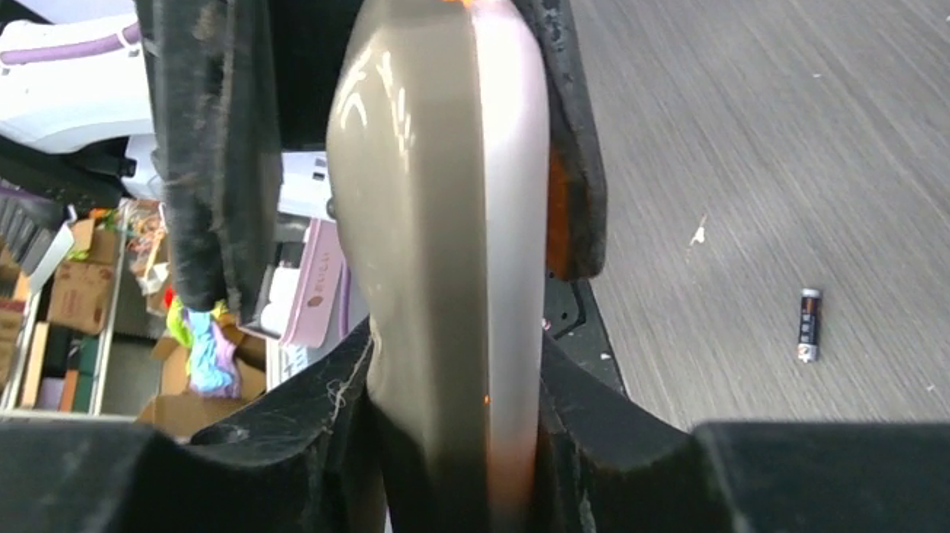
What's the spacing between the jaw tips and the dark battery at (809, 312)?
A: 5.4 centimetres
B: 30.4 centimetres
C: 17.1 centimetres
D: 9.7 centimetres
Answer: B
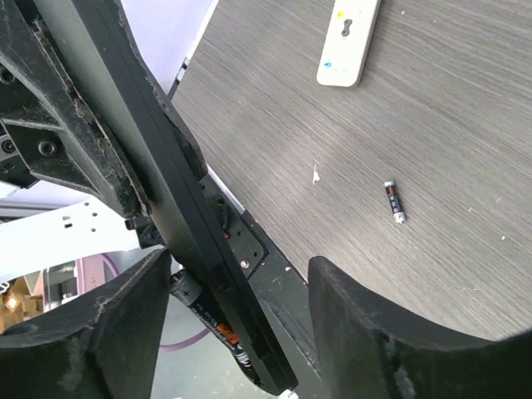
What's the spacing between the jaw tips and the remote?
A: 73.4 centimetres
B: 35.2 centimetres
Answer: B
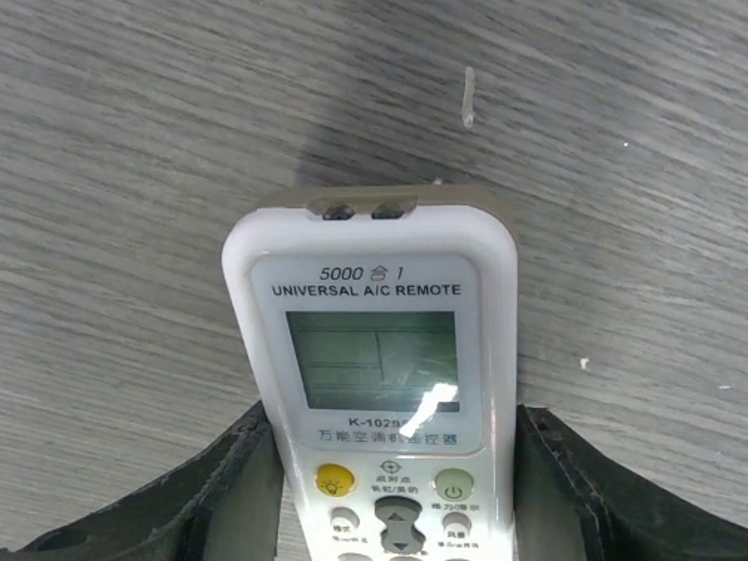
What's the spacing between the jaw tips and the remote control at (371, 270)?
A: 5.0 centimetres
B: 9.1 centimetres
Answer: A
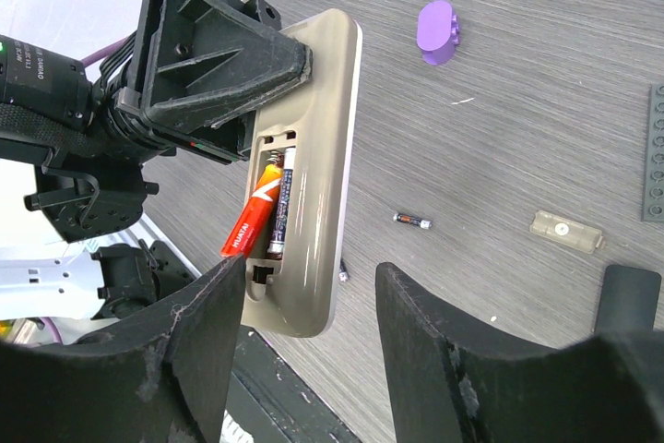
What's the spacing between the jaw tips and the orange-red battery?
A: 0.3 centimetres
B: 1.4 centimetres
C: 0.7 centimetres
D: 3.1 centimetres
Answer: D
